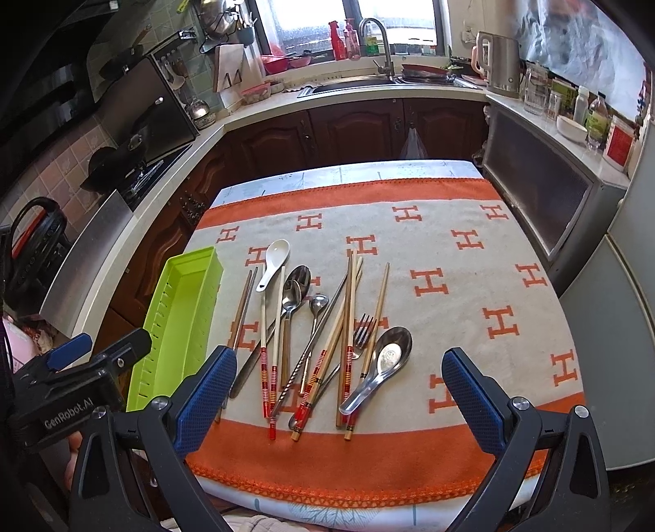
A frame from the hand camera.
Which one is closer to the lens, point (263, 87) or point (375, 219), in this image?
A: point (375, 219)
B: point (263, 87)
A
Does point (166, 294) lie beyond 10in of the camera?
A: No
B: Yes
B
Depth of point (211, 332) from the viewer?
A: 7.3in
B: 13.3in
B
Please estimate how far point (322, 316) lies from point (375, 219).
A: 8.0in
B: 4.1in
A
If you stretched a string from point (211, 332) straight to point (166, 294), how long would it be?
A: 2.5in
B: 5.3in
B
